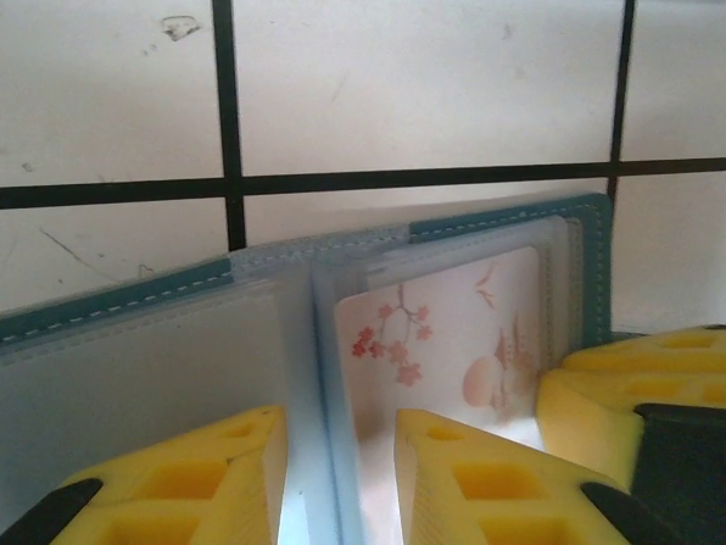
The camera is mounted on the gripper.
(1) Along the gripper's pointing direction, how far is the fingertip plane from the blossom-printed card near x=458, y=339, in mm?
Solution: 22 millimetres
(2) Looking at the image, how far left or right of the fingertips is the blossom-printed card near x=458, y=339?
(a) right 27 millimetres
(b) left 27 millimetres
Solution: a
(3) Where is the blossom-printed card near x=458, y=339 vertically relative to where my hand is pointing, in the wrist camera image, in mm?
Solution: up 6 millimetres
